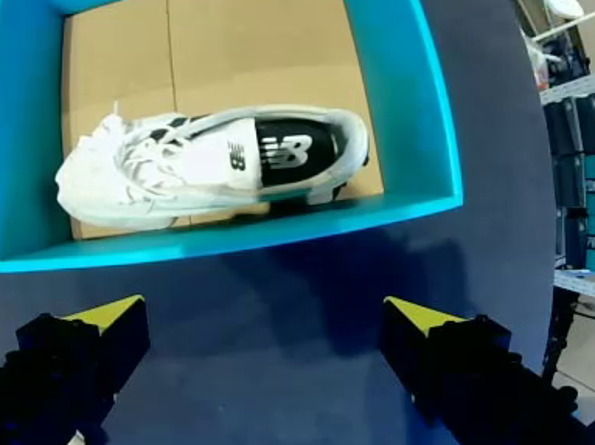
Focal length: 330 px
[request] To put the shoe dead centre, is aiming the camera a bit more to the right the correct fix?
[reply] No.
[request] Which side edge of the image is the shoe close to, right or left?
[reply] Left.
